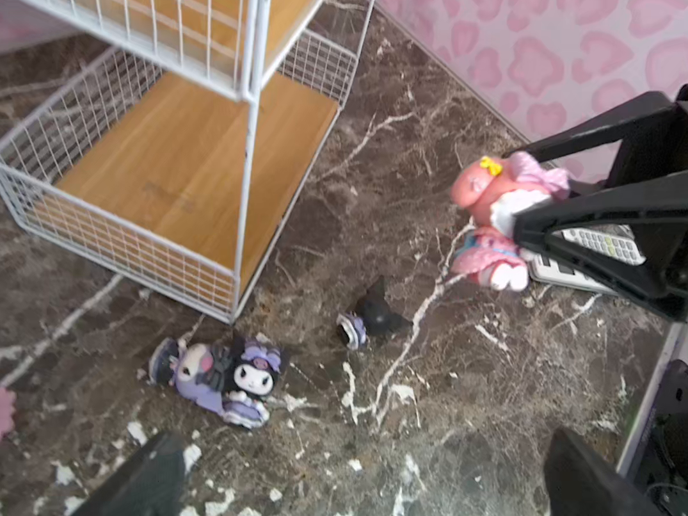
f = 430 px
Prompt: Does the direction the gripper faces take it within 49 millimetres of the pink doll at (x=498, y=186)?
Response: no

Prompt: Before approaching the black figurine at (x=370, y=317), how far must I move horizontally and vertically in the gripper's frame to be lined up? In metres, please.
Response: 0.007 metres right, 0.169 metres down

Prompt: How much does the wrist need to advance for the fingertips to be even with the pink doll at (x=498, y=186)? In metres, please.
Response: roughly 0.115 metres

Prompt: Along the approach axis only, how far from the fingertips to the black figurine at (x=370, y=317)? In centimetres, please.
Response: roughly 24.1 centimetres

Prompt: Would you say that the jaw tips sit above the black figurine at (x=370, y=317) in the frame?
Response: no

